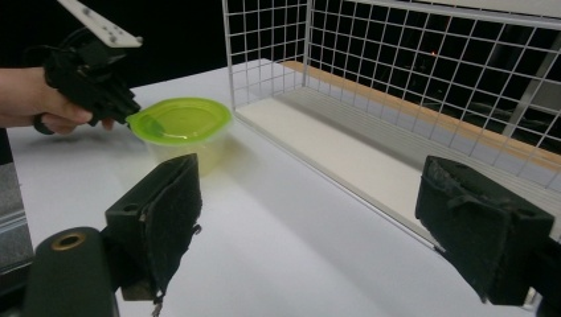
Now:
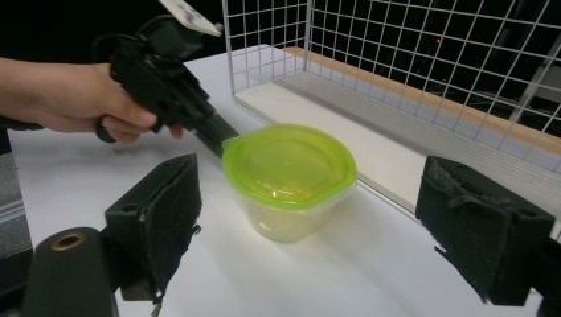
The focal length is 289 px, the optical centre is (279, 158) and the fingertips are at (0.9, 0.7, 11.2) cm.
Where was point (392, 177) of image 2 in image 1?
[389, 193]
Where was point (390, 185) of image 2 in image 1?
[388, 201]
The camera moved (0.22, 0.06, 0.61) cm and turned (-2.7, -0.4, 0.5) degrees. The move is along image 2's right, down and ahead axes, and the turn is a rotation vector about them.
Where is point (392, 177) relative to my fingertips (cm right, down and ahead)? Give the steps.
Same point in image 1: (389, 193)
Lens distortion: small
With the camera's turn undone = (389, 193) rotated by (2.7, 0.4, -0.5) degrees = (391, 178)
Disparity in x = 391 - 392 = -1 px, too small to triangulate
Estimated depth ~ 29.0 cm
Right of the camera = (x - centre x) * depth / focal length = (392 - 279) * 29.0 / 289 = 11.3 cm
Down from the camera = (y - centre y) * depth / focal length = (177 - 158) * 29.0 / 289 = 1.9 cm
From the fingertips = (right, down, depth) - fingertips = (11.3, 1.9, 29.0) - (0.9, 0.7, 11.2) = (10.4, 1.2, 17.8) cm
Would closing now pinch that exact spot? no
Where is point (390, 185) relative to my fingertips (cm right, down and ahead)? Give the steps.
Same point in image 1: (388, 201)
Lens distortion: small
With the camera's turn undone = (388, 201) rotated by (2.7, 0.4, -0.5) degrees = (390, 186)
Disparity in y = 186 - 185 = 1 px, too small to triangulate
Estimated depth ~ 28.0 cm
Right of the camera = (x - centre x) * depth / focal length = (390 - 279) * 28.0 / 289 = 10.8 cm
Down from the camera = (y - centre y) * depth / focal length = (185 - 158) * 28.0 / 289 = 2.6 cm
From the fingertips = (right, down, depth) - fingertips = (10.8, 2.6, 28.0) - (0.9, 0.7, 11.2) = (9.9, 1.9, 16.8) cm
Would closing now pinch that exact spot? no
